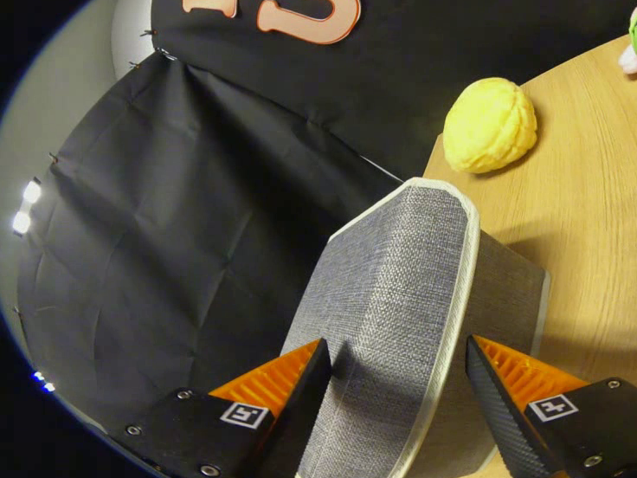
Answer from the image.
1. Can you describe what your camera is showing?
A grey fabric box with pale trim sits between two black and orange gripper fingers, with a yellow ball on a wooden surface nearby and a black sheet hanging behind.
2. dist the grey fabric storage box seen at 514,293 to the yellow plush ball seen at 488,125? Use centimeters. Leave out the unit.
25.3
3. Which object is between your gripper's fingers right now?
A grey fabric box with pale trim
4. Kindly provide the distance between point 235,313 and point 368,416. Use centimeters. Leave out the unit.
82.5
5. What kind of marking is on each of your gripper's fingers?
A black and white square marker
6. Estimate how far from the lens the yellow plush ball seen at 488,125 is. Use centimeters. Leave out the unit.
28.7
